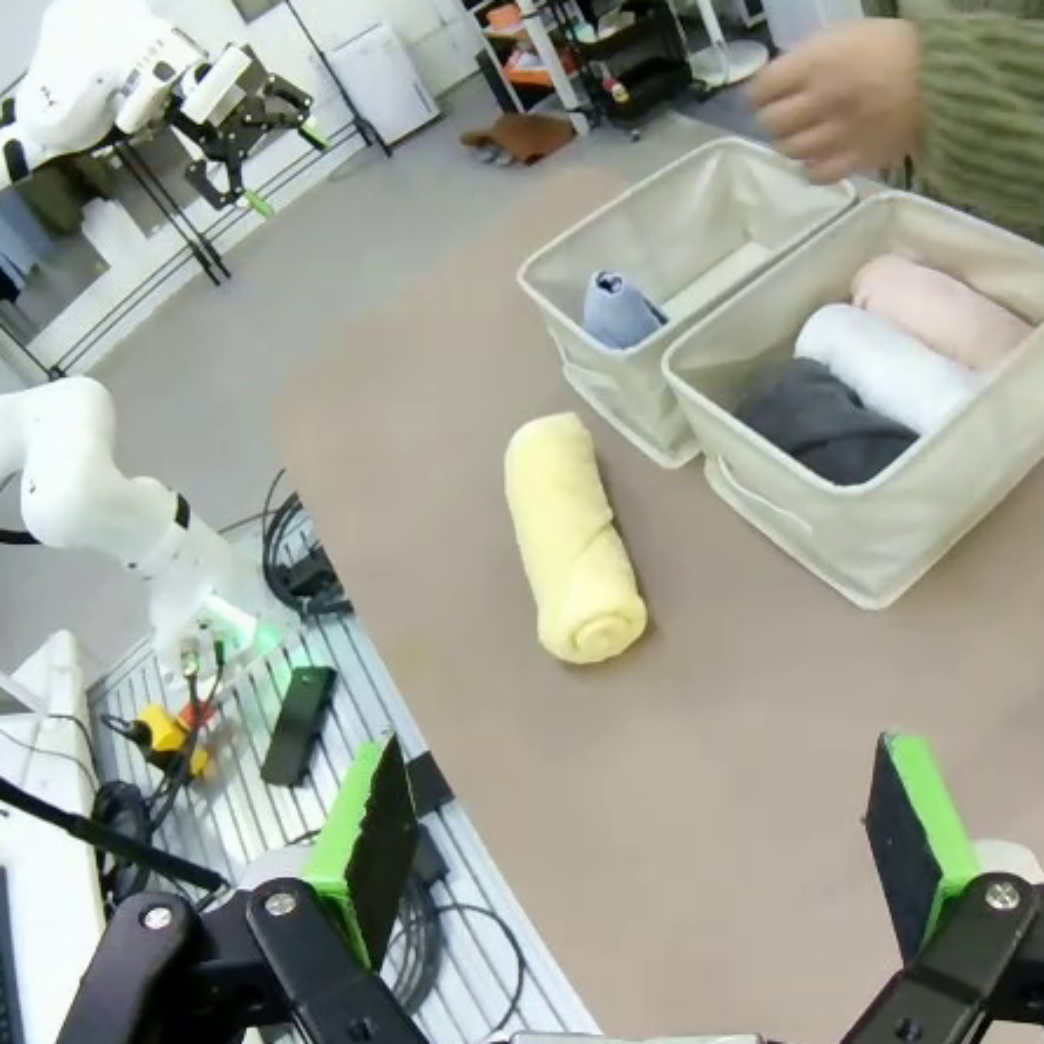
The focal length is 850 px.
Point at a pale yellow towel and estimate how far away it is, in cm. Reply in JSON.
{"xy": [592, 613], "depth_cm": 62.6}
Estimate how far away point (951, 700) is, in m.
0.556
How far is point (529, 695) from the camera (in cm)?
68.6
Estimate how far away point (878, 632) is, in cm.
60.7
